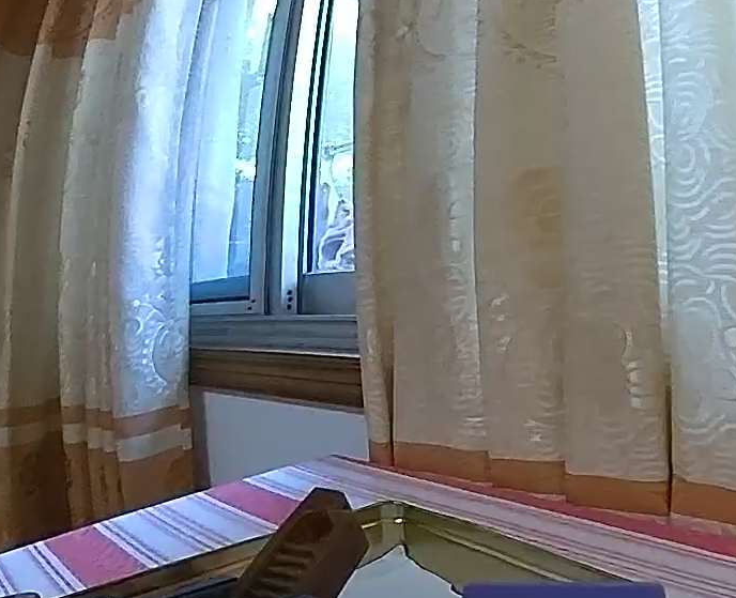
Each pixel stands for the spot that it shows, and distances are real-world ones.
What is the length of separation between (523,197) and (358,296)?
0.217 meters

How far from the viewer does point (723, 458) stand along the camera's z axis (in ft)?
1.404

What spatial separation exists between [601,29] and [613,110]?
0.075 m

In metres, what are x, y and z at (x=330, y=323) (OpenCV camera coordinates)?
(-0.052, 0.032, 0.912)

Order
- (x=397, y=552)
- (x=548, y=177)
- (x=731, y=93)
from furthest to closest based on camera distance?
(x=548, y=177), (x=731, y=93), (x=397, y=552)

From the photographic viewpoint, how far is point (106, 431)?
972 mm

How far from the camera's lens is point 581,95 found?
1.654 ft

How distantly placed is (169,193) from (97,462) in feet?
1.424

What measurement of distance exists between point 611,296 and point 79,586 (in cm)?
45.5

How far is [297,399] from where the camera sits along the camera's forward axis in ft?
2.844

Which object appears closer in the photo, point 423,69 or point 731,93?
point 731,93

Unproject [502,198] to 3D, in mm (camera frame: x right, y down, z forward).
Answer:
(112, -89, 563)

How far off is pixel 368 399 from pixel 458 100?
320 millimetres

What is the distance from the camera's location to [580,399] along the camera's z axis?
519 millimetres

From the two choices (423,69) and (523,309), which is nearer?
(523,309)

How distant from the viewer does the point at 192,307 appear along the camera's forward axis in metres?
1.127

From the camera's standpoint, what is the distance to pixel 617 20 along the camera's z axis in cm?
48.4

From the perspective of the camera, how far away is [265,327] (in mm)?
992

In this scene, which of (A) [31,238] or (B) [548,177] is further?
(A) [31,238]

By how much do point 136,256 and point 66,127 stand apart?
41.4 centimetres

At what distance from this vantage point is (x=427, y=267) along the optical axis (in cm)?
61.9

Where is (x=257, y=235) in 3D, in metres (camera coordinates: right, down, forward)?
(-0.176, -0.104, 1.031)

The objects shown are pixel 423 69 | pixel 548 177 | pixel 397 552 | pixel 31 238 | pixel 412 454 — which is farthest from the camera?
pixel 31 238
